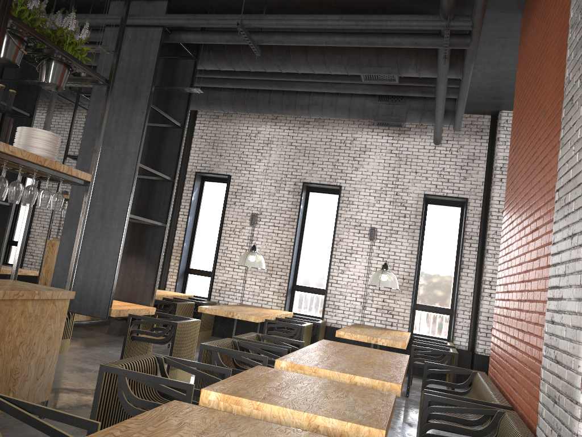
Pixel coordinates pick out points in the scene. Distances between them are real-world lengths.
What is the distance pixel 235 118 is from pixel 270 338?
631 centimetres

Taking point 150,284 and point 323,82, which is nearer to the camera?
point 150,284

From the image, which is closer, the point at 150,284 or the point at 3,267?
the point at 150,284

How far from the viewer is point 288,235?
10.2 m

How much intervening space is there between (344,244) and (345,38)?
4.85 m

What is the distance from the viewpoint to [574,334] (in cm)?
251

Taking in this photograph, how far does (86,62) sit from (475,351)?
26.8ft

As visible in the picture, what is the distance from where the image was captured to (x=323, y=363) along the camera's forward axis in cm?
423

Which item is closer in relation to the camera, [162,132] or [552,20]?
[552,20]

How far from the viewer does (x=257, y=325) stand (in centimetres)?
1004

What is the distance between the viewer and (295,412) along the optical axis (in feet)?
8.54

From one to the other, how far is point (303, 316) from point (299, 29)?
5.60 m

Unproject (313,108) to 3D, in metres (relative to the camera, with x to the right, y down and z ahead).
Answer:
(0.39, -1.74, 8.84)

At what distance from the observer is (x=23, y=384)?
3795mm

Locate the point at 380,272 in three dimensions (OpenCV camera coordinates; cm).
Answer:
(144, 103, 808)

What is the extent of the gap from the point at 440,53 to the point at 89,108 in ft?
14.2

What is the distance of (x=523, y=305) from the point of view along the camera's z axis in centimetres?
407

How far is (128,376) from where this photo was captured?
10.1 feet

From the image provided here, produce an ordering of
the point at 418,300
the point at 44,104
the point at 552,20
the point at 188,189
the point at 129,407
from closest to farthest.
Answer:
the point at 129,407
the point at 552,20
the point at 418,300
the point at 188,189
the point at 44,104

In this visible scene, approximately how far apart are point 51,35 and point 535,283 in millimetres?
4185

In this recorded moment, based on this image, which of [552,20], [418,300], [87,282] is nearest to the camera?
[552,20]

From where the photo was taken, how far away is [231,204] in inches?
420

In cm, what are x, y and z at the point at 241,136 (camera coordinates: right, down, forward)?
(-106, -154, 1086)
